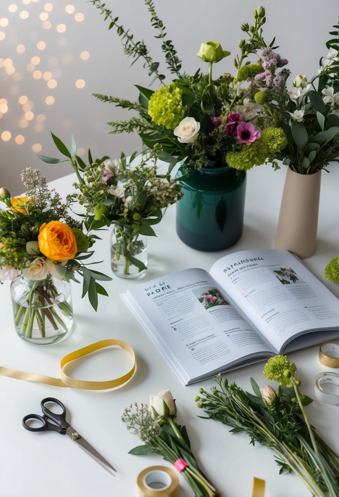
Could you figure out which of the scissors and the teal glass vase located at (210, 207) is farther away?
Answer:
The teal glass vase
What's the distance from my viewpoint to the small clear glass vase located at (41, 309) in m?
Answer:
1.43 m
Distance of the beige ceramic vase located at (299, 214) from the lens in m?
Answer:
1.62 m
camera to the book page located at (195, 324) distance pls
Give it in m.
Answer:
1.49 m
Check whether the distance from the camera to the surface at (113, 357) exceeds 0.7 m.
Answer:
Yes
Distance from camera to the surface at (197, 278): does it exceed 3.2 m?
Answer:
No
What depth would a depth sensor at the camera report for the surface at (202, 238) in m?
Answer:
1.68 m
